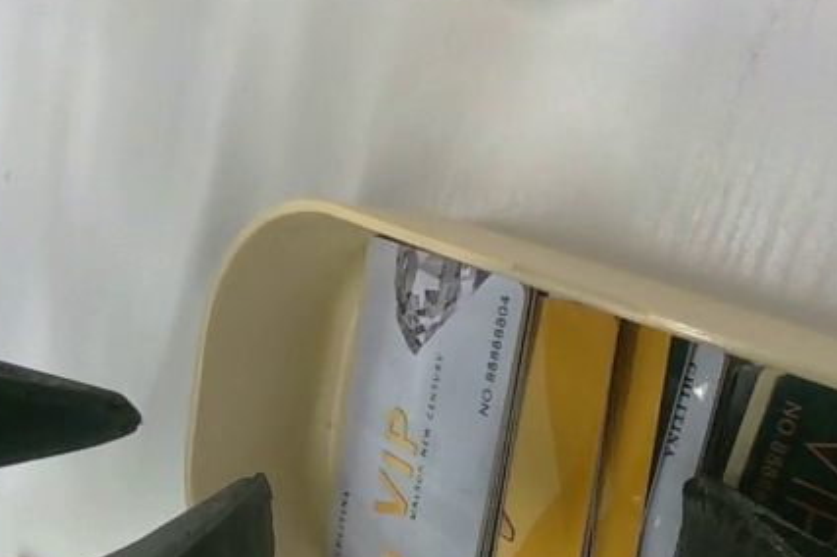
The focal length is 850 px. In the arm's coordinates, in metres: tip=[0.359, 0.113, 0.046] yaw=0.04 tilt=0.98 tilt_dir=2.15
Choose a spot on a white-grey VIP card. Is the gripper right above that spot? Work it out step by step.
White-grey VIP card: pixel (443, 314)
Going straight down, the gripper lands at: (539, 475)
Error right in the image ≈ -0.027 m
Error up in the image ≈ 0.031 m
Image right, in the arm's axes = (cos(yaw), sin(yaw)) = (cos(0.04), sin(0.04)) = (0.999, 0.040)
Image up, in the arm's axes = (-sin(yaw), cos(yaw)) = (-0.040, 0.999)
Move = error right × image right + error up × image up = -0.027 × (0.999, 0.040) + 0.031 × (-0.040, 0.999) = (-0.028, 0.030) m
New position = tip + move = (0.359, 0.113) + (-0.028, 0.030) = (0.331, 0.143) m
Distance to move = √((-0.028)² + 0.030²) = 0.041 m
Lined up (within 0.02 m)? 0.041 ≥ 0.02, so no
